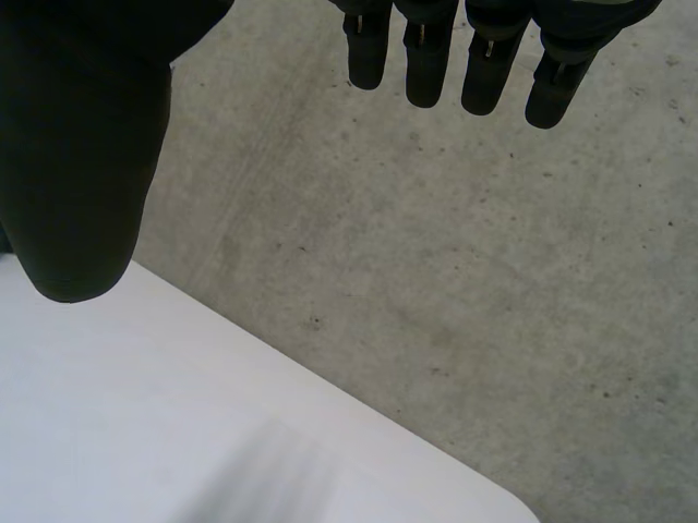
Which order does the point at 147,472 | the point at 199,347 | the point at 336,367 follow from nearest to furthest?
the point at 147,472, the point at 199,347, the point at 336,367

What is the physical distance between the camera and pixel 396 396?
68.6 centimetres

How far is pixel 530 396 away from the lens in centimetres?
65.2

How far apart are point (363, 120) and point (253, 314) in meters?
0.357

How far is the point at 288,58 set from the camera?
66.4 centimetres

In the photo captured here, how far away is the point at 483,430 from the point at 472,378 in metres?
0.086

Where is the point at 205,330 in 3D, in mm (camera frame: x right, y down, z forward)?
(-208, 108, 639)

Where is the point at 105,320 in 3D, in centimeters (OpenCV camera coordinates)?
(-29.4, 7.7, 52.2)

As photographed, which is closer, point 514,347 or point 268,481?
point 268,481

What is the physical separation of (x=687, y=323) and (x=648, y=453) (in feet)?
0.668

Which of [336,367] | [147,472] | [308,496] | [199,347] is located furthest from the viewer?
[336,367]

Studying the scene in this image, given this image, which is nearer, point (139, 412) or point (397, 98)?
point (139, 412)

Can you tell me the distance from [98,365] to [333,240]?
364 millimetres

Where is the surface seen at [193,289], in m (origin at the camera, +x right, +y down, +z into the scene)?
(-0.256, 0.053, 0.726)

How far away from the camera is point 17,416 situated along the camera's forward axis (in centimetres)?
33.8

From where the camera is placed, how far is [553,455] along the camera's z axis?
25.79 inches

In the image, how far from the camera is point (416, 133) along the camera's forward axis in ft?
2.113

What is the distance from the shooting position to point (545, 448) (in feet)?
2.152

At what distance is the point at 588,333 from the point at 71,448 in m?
0.647

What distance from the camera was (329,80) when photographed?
0.657 meters

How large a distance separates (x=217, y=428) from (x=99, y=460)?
0.126 m

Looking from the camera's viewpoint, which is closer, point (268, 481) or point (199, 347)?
point (268, 481)

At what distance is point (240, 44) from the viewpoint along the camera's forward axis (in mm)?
674
